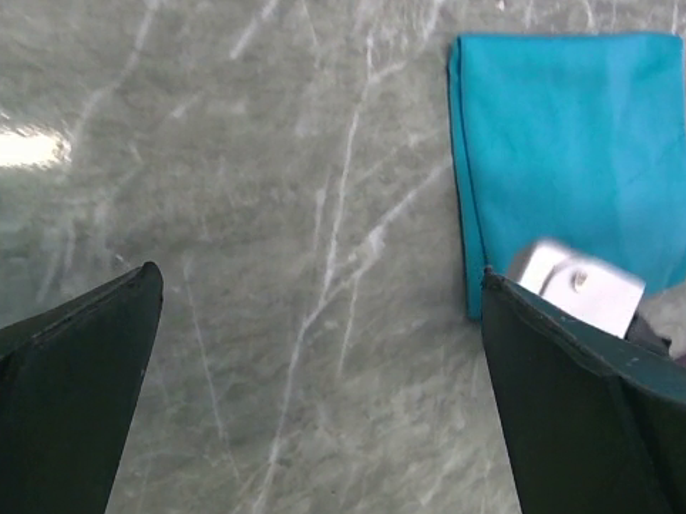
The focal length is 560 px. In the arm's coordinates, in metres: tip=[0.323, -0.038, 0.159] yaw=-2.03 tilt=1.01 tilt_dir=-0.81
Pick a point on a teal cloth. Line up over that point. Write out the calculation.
Teal cloth: pixel (568, 124)
Spot straight below the gripper: (189, 260)
Error right in the picture ≈ 0.256 m
Error up in the picture ≈ 0.092 m
Picture right, in the arm's axes = (cos(yaw), sin(yaw)) = (cos(-2.03), sin(-2.03)) = (-0.443, -0.896)
Picture up, in the arm's axes = (-sin(yaw), cos(yaw)) = (0.896, -0.443)
Move = error right · picture right + error up · picture up = 0.256 · (-0.443, -0.896) + 0.092 · (0.896, -0.443) = (-0.031, -0.270) m
Target = tip + move = (0.323, -0.038) + (-0.031, -0.270) = (0.292, -0.308) m
Distance to move = √((-0.031)² + (-0.270)²) = 0.272 m
Already lined up (within 0.02 m)? 0.272 ≥ 0.02, so no
